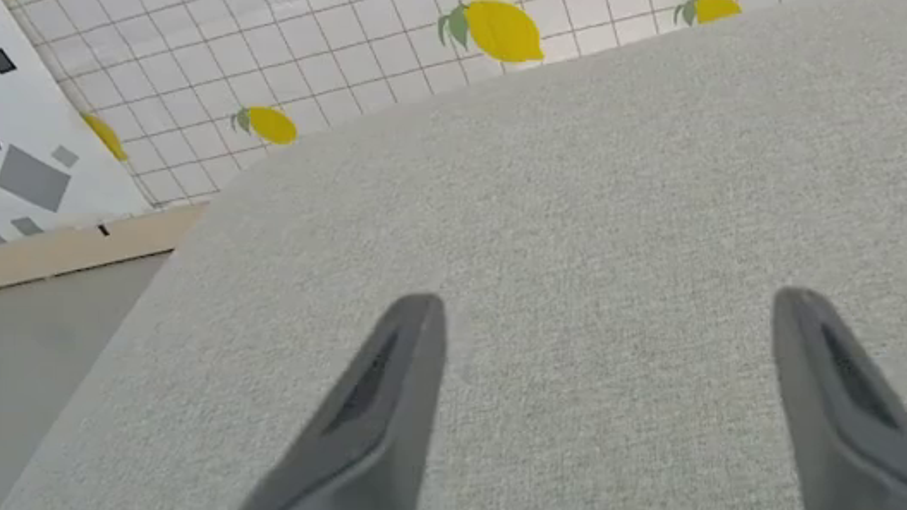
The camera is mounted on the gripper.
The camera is eight inches above the table.
